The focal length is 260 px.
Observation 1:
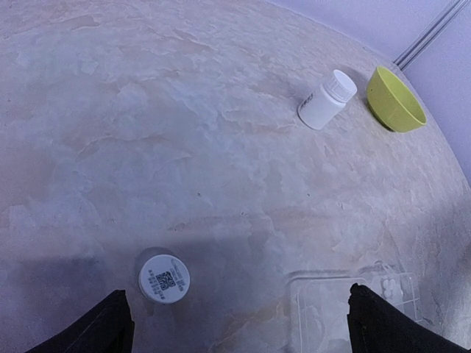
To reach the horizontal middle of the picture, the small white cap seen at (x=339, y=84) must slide left.
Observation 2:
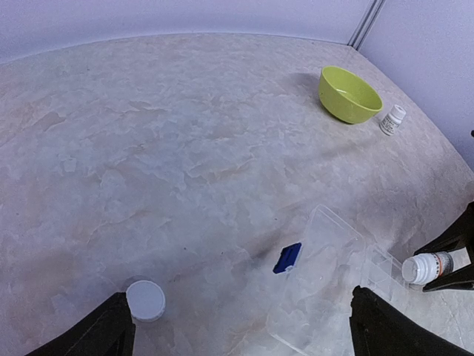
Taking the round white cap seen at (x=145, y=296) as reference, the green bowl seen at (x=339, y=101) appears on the right side in the photo.
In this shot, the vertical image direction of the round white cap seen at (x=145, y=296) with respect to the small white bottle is down.
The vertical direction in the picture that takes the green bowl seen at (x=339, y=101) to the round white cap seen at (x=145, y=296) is down.
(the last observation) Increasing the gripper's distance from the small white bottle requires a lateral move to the left.
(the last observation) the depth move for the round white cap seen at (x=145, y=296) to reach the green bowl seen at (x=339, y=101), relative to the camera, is farther
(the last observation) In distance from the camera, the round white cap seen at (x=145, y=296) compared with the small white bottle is closer.
